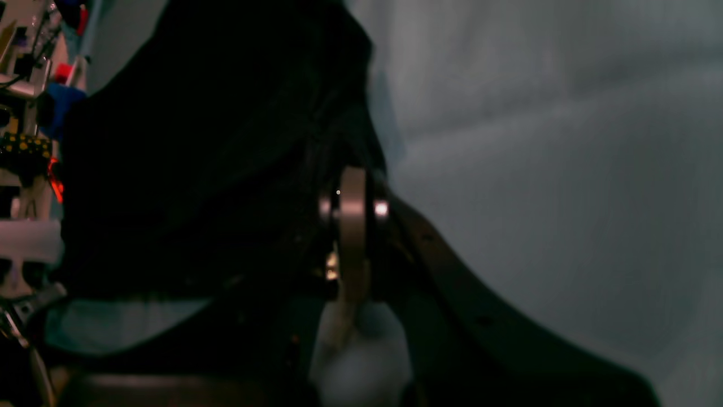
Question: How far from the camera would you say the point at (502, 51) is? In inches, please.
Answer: 5.9 in

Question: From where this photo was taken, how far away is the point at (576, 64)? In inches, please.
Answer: 5.2 in

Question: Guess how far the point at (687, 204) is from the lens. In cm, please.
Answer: 10.8 cm

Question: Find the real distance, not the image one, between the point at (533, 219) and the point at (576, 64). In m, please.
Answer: 0.069 m

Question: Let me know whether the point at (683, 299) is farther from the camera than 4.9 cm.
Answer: yes

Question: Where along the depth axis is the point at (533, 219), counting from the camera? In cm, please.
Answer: 13.4 cm

